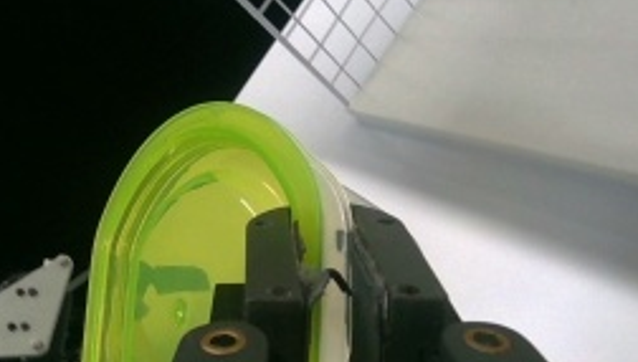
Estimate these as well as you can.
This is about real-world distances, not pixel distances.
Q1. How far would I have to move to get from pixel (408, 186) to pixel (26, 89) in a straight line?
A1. 93.1 cm

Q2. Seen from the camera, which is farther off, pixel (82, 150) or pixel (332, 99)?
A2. pixel (82, 150)

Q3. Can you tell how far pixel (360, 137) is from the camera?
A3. 41.6 cm

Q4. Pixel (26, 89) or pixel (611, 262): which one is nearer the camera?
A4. pixel (611, 262)

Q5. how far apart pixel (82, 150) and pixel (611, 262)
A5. 106.4 cm

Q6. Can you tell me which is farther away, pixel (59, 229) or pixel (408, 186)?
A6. pixel (59, 229)

